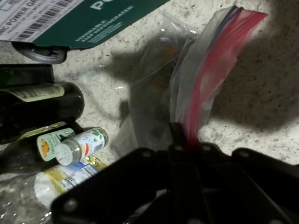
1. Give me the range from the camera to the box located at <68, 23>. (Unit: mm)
286 mm
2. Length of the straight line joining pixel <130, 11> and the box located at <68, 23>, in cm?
9.5 cm
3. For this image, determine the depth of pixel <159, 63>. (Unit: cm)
37.4 cm
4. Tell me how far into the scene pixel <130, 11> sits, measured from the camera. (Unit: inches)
13.1 in
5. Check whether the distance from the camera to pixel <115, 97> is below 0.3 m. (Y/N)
N
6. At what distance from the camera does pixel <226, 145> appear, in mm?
355 mm
